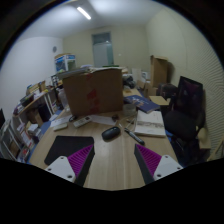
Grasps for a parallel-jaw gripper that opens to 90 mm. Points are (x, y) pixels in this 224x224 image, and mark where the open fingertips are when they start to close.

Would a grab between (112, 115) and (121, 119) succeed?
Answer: Yes

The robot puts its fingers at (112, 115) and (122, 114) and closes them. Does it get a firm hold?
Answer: No

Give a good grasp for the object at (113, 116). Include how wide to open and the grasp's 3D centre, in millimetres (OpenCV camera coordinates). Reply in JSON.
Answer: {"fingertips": [[110, 118], [120, 117]], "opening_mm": 70, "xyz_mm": [22, 44, 582]}

